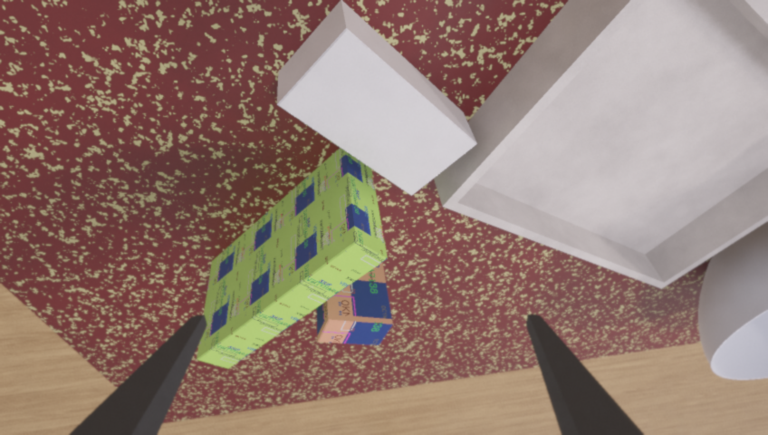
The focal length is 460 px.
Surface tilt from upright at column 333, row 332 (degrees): 90°
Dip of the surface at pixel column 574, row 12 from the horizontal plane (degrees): 90°
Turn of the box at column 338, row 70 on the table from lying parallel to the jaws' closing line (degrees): 47°
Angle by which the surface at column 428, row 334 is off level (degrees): 0°
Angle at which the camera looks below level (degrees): 43°
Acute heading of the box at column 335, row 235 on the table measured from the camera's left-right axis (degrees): 43°
